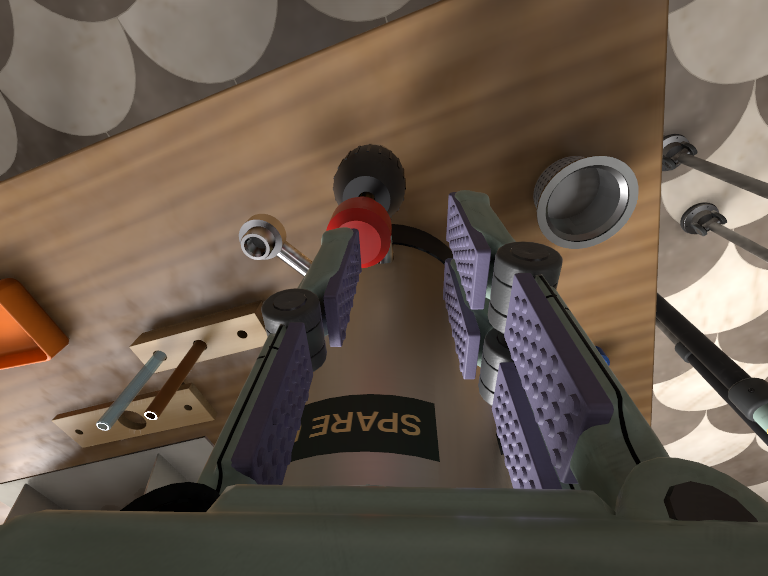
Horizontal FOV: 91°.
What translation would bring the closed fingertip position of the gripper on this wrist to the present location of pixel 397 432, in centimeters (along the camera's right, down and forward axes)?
(-0.1, 6.6, 2.8)

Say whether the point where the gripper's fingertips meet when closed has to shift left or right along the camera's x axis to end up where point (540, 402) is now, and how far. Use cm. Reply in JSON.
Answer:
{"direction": "right", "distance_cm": 2.1}

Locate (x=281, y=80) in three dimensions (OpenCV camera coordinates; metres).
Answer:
(-0.077, -0.155, 0.282)

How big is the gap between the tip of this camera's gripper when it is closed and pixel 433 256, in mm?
194

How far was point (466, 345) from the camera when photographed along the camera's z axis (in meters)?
0.11

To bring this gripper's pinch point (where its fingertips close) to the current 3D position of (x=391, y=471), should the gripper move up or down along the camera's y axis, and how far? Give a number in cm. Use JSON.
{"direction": "down", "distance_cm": 7.5}

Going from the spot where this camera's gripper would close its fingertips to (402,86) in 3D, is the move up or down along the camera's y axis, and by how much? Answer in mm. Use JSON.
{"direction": "up", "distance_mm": 144}

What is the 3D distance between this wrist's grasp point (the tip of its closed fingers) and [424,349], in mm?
89

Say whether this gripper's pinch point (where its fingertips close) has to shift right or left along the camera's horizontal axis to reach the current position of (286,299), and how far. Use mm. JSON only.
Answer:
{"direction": "left", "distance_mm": 32}

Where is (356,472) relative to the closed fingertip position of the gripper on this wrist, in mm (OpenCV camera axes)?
(-17, 75, 12)

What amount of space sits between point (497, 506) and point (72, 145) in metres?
1.47

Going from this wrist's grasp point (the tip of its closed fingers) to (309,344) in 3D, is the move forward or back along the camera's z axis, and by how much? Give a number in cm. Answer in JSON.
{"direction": "back", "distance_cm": 3.2}

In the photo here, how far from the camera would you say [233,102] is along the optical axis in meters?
0.29

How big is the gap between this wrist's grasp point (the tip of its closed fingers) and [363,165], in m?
0.10

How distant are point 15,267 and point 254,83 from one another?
317mm

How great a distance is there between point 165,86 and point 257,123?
3.124ft

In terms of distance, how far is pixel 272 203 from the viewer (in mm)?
332

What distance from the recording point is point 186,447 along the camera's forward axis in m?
0.52

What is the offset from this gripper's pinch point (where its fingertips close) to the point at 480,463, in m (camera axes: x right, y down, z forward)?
(0.035, 0.082, 0.033)

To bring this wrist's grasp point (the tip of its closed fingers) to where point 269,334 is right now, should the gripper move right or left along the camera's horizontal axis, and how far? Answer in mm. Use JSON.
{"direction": "left", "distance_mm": 35}
